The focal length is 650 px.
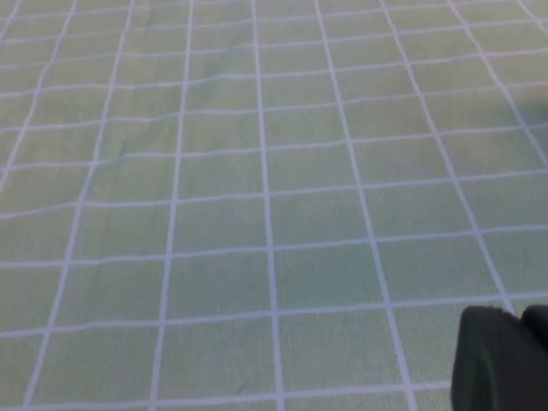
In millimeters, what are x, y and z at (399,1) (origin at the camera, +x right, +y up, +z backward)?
(96, 156, -505)

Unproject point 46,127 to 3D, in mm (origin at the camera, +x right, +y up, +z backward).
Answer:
(-143, 49, -410)

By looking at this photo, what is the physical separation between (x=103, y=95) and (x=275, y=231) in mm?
182

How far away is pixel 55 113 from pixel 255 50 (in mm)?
145

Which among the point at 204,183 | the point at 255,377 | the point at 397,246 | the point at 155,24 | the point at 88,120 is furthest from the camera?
the point at 155,24

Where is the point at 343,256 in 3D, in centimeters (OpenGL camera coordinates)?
(3.3, -2.4, -30.8)

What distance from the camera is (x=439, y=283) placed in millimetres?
291

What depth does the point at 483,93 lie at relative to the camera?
0.401 meters

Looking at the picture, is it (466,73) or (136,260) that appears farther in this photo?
(466,73)

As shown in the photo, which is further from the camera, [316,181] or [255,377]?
[316,181]

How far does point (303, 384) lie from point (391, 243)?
0.088 m

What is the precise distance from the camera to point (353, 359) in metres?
0.263

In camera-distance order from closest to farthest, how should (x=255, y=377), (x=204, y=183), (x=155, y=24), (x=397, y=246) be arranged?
(x=255, y=377) < (x=397, y=246) < (x=204, y=183) < (x=155, y=24)

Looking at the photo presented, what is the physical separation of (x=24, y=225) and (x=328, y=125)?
0.592ft

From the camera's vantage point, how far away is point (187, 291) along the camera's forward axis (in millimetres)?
298

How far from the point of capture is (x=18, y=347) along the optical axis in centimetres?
28.0

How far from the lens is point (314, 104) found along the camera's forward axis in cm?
40.9

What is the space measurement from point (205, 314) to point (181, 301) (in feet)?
0.047

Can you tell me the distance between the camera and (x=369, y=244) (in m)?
0.312

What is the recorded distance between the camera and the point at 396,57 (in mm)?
443

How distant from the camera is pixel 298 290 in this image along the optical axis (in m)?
0.293

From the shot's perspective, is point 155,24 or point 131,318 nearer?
point 131,318

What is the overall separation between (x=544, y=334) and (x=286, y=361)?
0.175 metres
